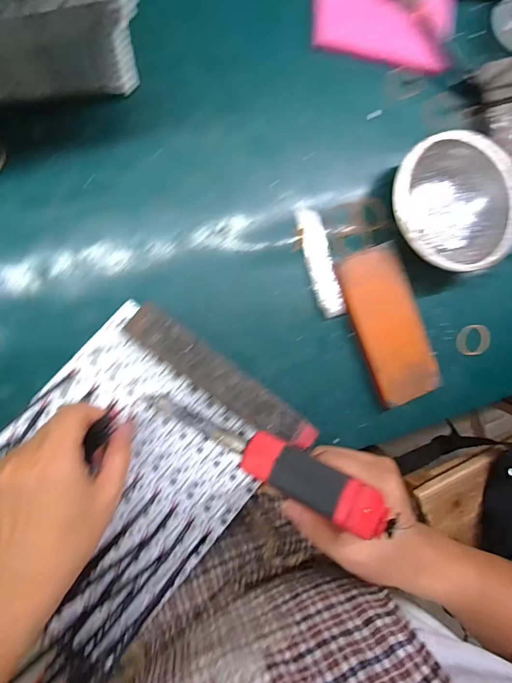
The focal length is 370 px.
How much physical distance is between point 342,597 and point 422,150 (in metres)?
0.380

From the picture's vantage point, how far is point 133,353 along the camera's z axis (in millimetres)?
325

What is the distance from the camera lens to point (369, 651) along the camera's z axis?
9.35 inches

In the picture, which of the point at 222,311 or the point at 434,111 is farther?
the point at 434,111

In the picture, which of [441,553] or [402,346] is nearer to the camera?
[441,553]

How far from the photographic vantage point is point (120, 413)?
32.0 centimetres

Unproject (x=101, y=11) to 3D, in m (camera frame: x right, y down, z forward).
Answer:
(-0.095, -0.202, 0.230)

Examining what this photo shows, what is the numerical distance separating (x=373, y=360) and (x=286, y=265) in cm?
12.3

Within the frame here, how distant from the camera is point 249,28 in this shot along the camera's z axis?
0.352 metres

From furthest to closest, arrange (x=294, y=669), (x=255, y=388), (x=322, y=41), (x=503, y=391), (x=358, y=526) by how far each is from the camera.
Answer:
(x=503, y=391)
(x=322, y=41)
(x=255, y=388)
(x=294, y=669)
(x=358, y=526)

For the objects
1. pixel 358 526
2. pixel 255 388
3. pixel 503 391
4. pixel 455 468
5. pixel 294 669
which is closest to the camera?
pixel 358 526

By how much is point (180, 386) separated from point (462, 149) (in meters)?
0.348

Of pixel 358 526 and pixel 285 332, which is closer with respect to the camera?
pixel 358 526

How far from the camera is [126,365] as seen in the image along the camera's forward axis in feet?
1.062

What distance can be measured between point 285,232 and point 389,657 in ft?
1.076

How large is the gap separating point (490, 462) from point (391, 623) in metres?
0.484

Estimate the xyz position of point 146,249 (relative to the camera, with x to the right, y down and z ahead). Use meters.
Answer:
(-0.096, -0.080, 0.327)

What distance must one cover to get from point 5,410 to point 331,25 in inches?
18.07

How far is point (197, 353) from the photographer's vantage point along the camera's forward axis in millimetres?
317

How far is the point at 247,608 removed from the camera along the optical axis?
295 millimetres

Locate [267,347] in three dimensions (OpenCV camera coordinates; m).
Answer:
(0.011, 0.005, 0.349)

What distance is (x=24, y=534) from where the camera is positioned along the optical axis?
0.231m

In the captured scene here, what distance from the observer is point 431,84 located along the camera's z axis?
383 mm
